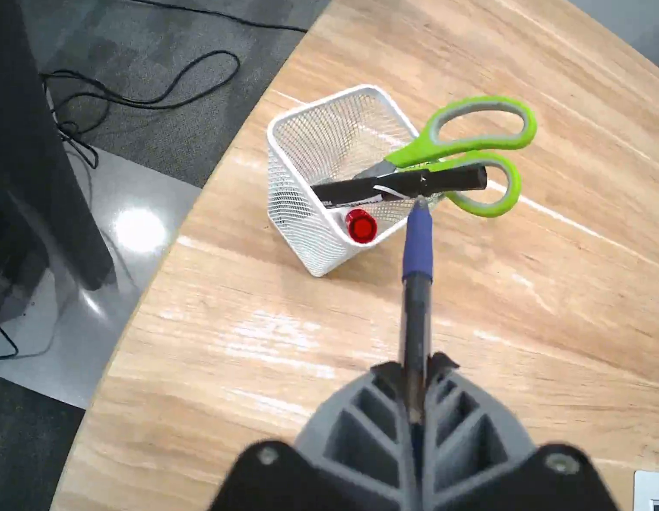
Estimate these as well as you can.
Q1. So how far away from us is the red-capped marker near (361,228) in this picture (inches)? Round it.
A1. 9 inches.

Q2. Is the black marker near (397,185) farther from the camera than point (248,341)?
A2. Nope.

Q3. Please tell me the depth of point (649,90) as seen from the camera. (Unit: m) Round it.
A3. 0.65 meters.

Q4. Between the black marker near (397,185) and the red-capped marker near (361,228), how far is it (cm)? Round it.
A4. 4 centimeters.

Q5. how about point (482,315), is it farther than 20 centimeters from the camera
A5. Yep.

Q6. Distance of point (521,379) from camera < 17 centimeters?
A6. Nope.

